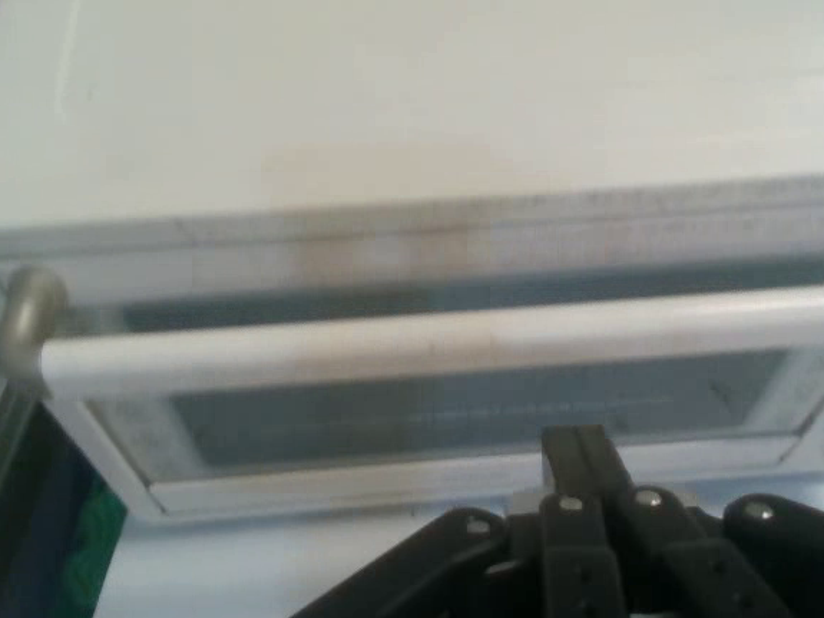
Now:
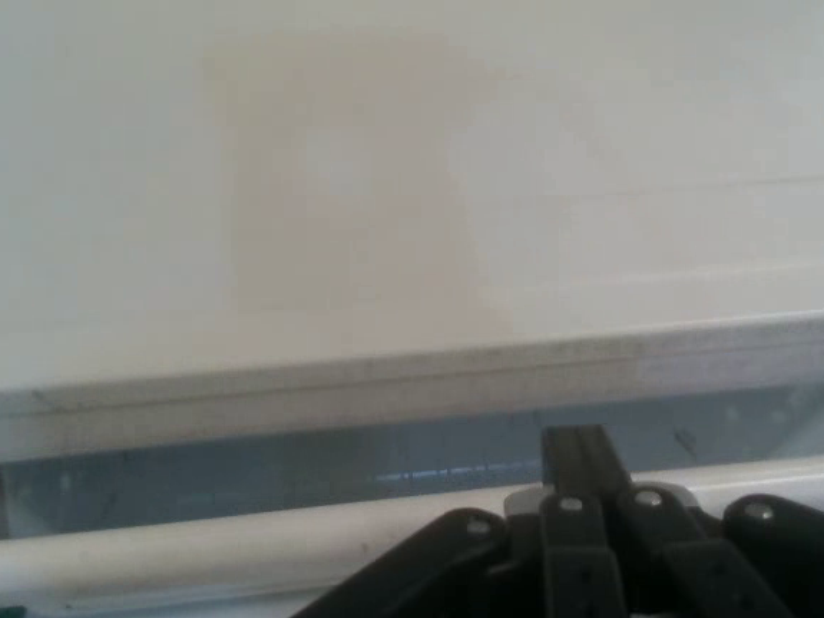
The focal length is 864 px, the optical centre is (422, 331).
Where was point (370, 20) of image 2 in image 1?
out of view
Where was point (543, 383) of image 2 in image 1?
[580, 238]
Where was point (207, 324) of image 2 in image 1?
[308, 178]
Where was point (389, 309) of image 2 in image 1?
[452, 169]
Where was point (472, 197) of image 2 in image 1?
[522, 92]
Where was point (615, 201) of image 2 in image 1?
[641, 95]
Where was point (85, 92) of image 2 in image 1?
[214, 21]
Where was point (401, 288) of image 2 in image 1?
[463, 155]
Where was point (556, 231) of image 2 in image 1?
[591, 116]
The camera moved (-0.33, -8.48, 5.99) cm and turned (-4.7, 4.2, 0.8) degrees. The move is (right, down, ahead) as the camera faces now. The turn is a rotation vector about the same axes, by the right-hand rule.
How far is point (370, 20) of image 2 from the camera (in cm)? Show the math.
Same point in image 1: out of view, so can't triangulate
Estimated depth ≈ 33.7 cm
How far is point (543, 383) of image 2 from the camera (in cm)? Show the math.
Same point in image 1: (580, 238)
Lens distortion: small
Corrected for the turn = (580, 238) rotated by (4.7, -4.2, -0.8) degrees = (515, 165)
Shift in y = 165 - 383 = -218 px
Pixels from centre = 165 - 331 = -166 px
Depth = (focal length · move down - pixels from centre · move ahead) / shift = (864 · (-8.48) - (-166) · 5.99) / (-218) = (-7326.72 - (-994.34)) / (-218) = -6332.38 / (-218) = 29.0 cm
